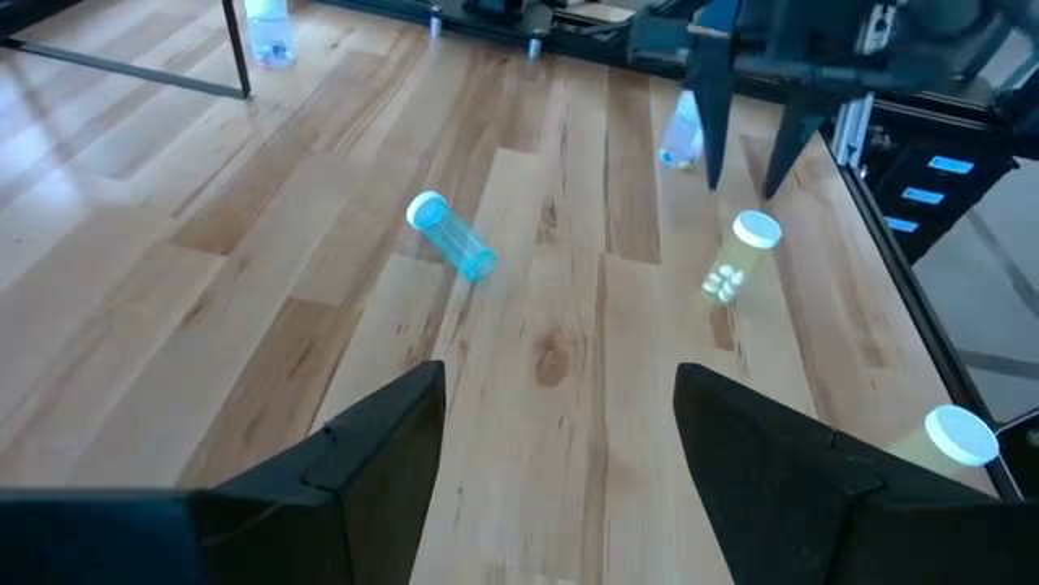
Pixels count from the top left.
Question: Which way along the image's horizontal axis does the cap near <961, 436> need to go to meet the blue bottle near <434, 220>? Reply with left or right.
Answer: Left

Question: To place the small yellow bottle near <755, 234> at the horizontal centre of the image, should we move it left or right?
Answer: Left

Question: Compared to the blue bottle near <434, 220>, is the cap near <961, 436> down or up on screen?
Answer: Down

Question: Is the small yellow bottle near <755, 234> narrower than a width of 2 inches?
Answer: Yep

